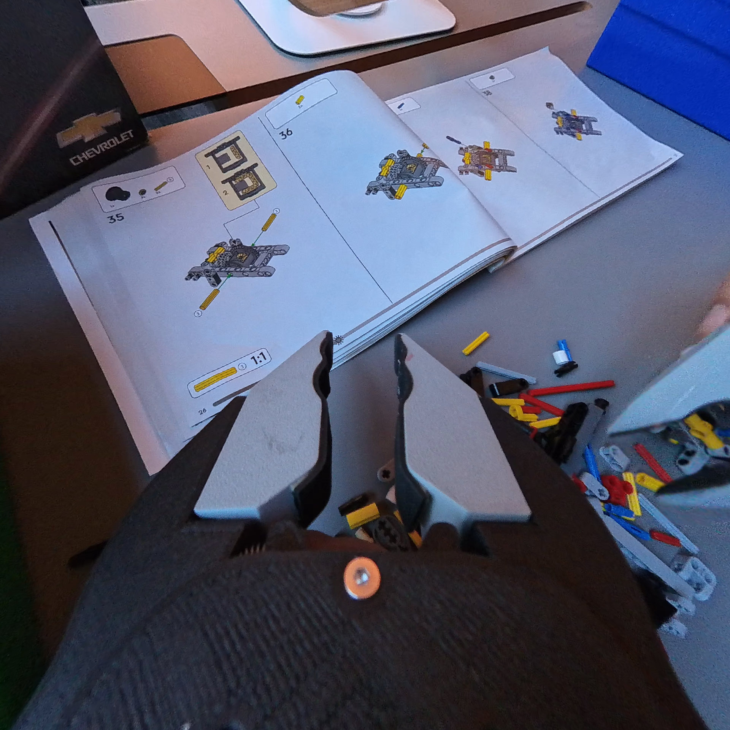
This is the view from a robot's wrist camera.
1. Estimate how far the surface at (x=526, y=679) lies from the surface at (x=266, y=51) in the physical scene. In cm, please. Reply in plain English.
Estimated: 44.1 centimeters.
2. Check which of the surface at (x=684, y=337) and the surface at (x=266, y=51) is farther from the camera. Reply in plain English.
That's the surface at (x=266, y=51).
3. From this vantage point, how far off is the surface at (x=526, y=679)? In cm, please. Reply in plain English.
Roughly 4.0 centimeters.
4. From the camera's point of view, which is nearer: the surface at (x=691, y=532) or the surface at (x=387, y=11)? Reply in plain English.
Closer: the surface at (x=691, y=532)
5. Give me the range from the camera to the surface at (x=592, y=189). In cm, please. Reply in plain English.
Somewhere near 27.3 centimeters.
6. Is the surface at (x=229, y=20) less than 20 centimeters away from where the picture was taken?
No
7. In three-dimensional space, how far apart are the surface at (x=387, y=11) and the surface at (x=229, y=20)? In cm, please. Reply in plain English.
17.3 centimeters
